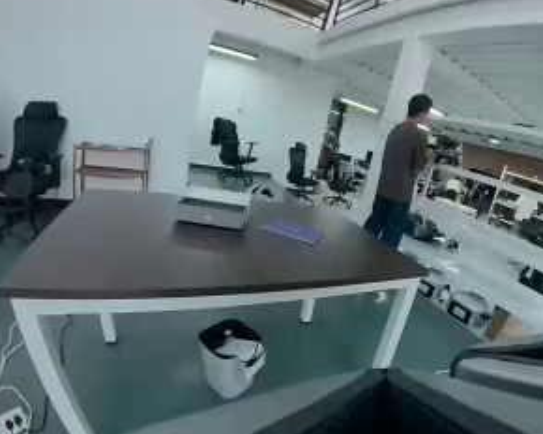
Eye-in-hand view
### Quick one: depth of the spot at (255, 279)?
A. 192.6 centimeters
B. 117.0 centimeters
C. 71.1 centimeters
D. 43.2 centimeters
C

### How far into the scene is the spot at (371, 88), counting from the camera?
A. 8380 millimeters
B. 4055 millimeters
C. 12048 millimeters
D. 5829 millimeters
D

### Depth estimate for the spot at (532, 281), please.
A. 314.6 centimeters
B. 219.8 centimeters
B

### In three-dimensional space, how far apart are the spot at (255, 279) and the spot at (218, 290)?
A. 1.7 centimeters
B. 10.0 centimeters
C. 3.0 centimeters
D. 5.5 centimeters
B

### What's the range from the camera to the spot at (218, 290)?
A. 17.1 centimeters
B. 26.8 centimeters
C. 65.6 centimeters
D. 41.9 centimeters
C

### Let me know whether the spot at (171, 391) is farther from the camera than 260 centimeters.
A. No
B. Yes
A

